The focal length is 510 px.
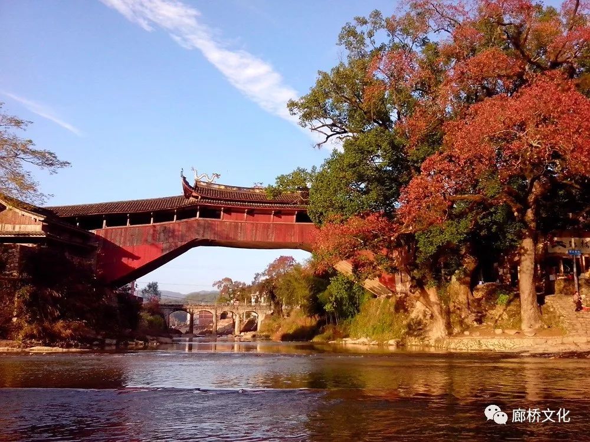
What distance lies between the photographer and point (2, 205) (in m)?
28.4

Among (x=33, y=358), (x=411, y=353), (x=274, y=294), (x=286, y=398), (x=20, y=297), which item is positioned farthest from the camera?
(x=274, y=294)

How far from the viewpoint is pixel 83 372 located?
10.8 metres

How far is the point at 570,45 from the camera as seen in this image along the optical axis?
20.2 m

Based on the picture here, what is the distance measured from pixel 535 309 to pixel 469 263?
4.90m

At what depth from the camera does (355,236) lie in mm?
21406

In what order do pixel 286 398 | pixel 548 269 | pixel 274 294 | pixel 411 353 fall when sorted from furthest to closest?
pixel 274 294 → pixel 548 269 → pixel 411 353 → pixel 286 398

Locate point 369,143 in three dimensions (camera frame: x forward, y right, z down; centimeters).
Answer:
(2252, 325, -340)

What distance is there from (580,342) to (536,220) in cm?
566

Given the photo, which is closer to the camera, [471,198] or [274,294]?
[471,198]

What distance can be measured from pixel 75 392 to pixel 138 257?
2589cm

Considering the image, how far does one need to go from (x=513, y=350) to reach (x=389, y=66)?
12931 mm

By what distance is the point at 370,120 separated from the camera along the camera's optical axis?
24922 mm

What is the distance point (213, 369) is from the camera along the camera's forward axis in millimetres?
12133

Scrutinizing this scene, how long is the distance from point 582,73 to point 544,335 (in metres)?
11.4

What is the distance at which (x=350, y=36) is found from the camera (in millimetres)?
25375

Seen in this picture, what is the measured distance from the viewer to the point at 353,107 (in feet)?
84.3

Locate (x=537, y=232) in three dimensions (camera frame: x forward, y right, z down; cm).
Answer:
(2178, 1028, 49)

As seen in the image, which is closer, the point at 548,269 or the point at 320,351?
the point at 320,351

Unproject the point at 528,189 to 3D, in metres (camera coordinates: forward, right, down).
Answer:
(20.08, 9.13, -1.24)

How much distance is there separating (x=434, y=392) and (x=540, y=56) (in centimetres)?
1929

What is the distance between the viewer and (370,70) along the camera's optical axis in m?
23.5

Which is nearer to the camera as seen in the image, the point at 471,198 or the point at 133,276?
the point at 471,198
